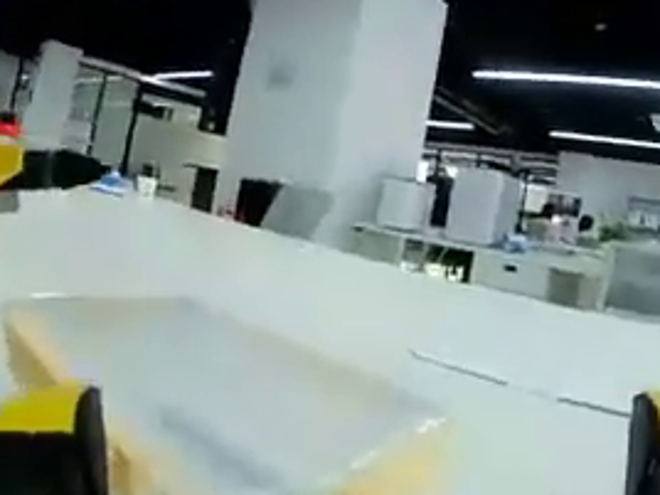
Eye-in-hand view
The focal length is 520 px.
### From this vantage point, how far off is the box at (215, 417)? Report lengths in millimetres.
175

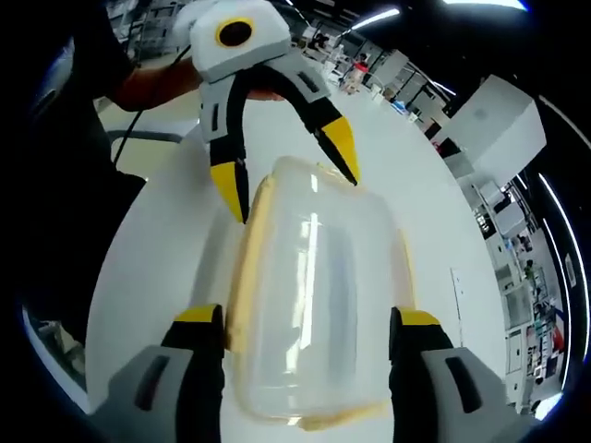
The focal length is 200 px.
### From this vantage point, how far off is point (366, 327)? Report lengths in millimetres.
199

